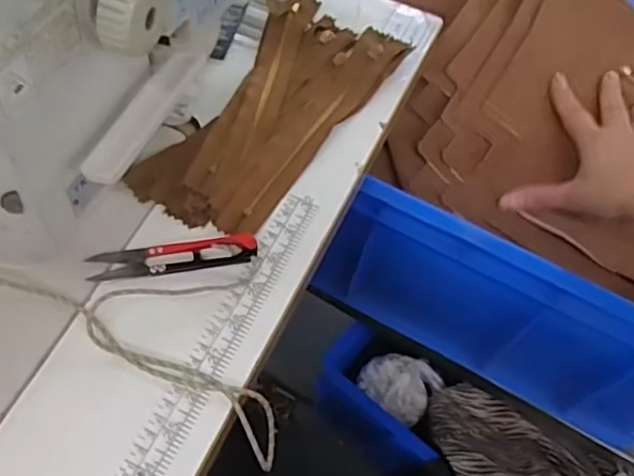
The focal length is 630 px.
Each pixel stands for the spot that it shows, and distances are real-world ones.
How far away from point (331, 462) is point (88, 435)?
86.5cm

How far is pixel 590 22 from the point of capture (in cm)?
62.6

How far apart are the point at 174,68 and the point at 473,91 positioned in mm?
279

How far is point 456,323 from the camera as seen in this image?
24.68 inches

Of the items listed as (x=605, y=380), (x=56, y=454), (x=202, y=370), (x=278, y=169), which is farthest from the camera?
(x=605, y=380)

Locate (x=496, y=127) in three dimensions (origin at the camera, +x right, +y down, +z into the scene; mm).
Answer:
(150, -91, 572)

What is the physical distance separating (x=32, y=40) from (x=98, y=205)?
14.2cm

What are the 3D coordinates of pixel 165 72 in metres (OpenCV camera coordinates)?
(-0.094, -0.102, 0.396)

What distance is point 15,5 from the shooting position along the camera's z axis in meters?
0.274

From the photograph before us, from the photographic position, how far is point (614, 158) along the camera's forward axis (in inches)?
20.92

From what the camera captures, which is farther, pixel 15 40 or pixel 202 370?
pixel 202 370

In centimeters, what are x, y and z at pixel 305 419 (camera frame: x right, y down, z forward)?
(-2.0, 32.3, 110.1)

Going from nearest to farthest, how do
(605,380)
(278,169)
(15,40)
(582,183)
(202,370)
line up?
(15,40), (202,370), (278,169), (582,183), (605,380)

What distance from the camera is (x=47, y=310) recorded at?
36.5 centimetres

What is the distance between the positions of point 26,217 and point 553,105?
45.4cm

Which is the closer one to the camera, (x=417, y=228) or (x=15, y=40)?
(x=15, y=40)

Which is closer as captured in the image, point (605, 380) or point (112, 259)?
point (112, 259)

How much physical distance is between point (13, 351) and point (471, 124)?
0.409 metres

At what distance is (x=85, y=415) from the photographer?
13.26 inches

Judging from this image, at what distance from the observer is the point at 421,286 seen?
0.608 metres

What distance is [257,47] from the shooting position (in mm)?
502

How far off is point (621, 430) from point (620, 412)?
22mm

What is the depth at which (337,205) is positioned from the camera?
43.2cm
